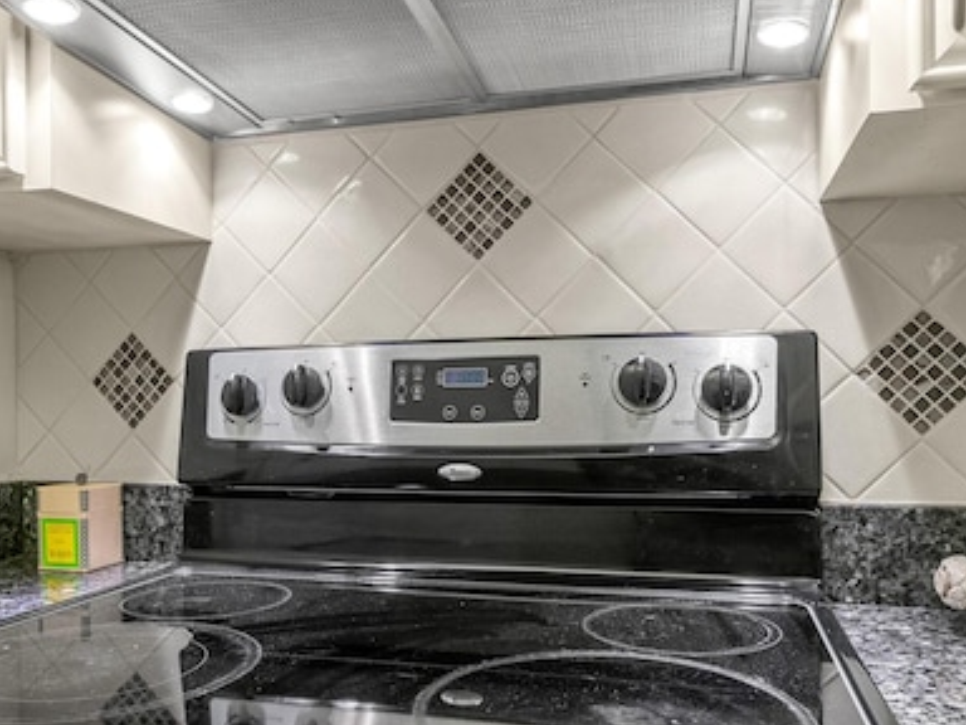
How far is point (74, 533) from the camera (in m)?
1.284
